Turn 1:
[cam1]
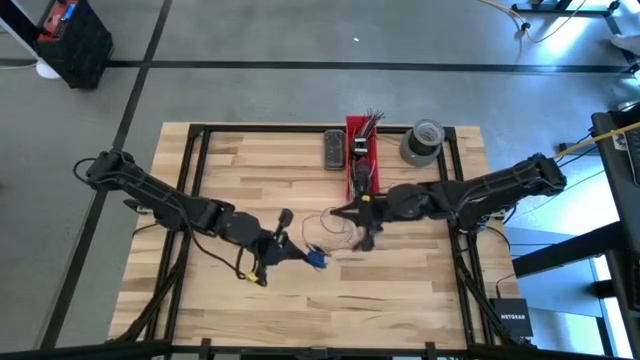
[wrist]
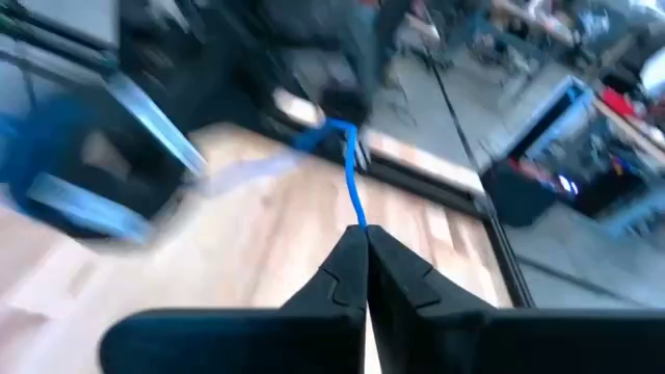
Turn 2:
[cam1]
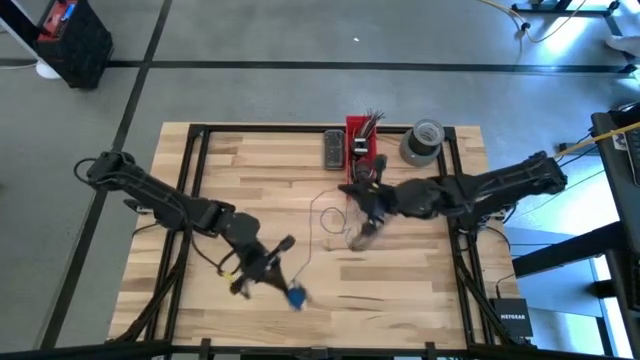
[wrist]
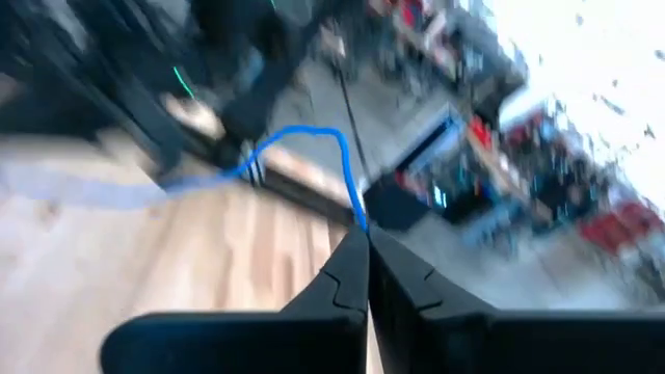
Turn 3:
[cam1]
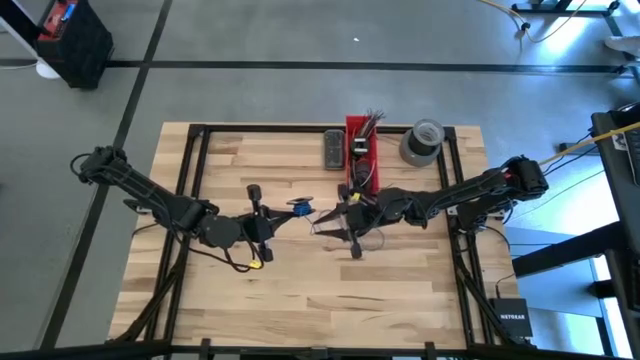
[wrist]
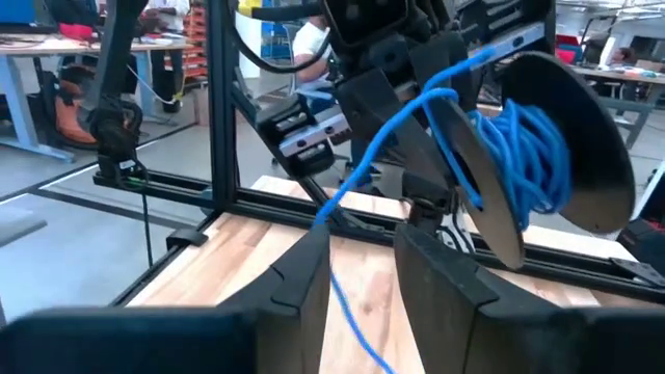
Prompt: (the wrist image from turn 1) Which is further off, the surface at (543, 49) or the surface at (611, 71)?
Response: The surface at (543, 49) sits farther back.

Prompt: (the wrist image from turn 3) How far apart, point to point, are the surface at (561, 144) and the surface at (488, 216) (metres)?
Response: It comes to 0.03 metres.

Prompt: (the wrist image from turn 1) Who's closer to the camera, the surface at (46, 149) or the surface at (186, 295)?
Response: Going with the surface at (46, 149).

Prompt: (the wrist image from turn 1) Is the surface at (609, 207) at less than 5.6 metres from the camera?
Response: Yes

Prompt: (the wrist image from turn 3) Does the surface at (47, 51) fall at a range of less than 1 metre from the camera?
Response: No

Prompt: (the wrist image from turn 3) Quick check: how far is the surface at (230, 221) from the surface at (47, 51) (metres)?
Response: Looks like 1.78 metres.

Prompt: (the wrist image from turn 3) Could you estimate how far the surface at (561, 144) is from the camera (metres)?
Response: I'd estimate 0.10 metres.

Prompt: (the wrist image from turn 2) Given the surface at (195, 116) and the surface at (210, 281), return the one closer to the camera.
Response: The surface at (210, 281).

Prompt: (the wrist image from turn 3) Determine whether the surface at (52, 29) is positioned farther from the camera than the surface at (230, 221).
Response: Yes

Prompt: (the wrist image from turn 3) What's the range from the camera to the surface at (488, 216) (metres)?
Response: Somewhere near 0.11 metres.

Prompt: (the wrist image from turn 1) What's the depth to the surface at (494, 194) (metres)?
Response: It's 2.09 metres away.

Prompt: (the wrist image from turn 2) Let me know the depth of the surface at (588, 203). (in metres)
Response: It's about 3.31 metres away.

